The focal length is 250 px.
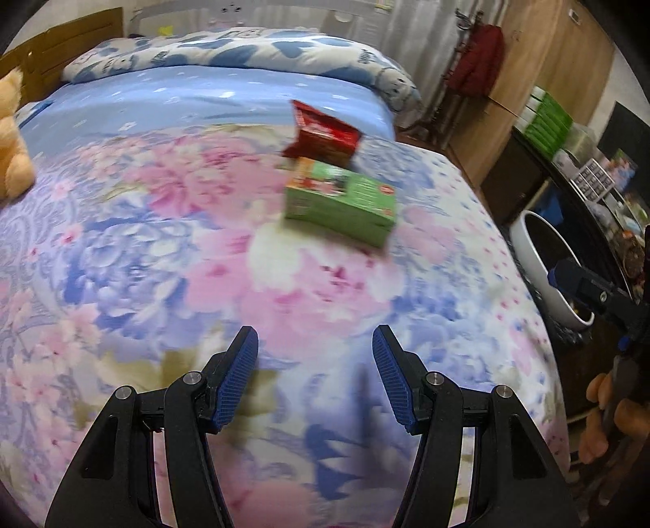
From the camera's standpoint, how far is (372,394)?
13.1cm

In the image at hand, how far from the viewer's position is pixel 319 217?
0.621ft

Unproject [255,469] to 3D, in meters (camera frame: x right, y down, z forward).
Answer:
(-0.030, 0.105, 0.096)

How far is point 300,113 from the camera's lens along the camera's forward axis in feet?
0.679

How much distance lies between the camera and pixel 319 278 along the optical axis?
0.558 ft

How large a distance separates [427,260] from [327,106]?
0.436 m

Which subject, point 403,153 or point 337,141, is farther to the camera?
point 403,153

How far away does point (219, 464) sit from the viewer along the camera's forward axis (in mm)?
93

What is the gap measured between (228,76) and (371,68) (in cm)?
46.0

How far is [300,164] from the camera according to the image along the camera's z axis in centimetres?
19.0

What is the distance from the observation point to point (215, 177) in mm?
211

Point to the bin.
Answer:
[532,252]

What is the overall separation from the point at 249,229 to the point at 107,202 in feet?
0.497

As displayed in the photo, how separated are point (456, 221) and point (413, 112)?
2.212m

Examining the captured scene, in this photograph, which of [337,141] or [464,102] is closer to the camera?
[337,141]

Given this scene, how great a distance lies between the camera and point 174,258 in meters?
0.157

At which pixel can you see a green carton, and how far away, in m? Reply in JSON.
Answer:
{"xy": [341, 199], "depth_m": 0.175}

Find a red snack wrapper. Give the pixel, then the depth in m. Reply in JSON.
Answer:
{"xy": [322, 135], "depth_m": 0.204}

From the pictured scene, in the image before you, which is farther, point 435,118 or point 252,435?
point 435,118

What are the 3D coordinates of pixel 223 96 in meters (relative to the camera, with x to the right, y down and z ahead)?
(-0.207, -0.394, 0.455)
